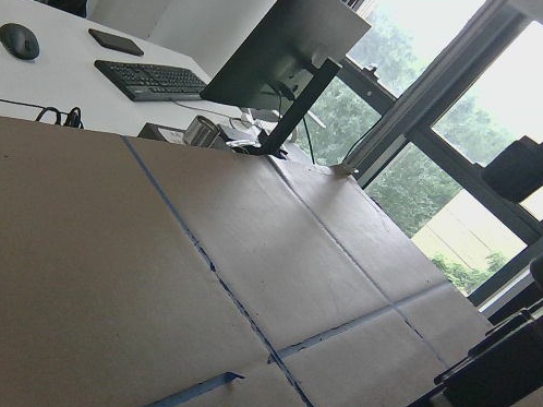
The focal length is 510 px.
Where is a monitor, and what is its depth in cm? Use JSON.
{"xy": [282, 66], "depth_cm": 108.9}
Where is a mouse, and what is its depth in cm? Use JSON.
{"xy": [21, 43], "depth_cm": 90.8}
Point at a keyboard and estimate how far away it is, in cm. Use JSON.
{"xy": [144, 82], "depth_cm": 109.5}
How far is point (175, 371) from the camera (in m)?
0.476
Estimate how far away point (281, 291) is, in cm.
67.1
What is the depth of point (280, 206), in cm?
84.8
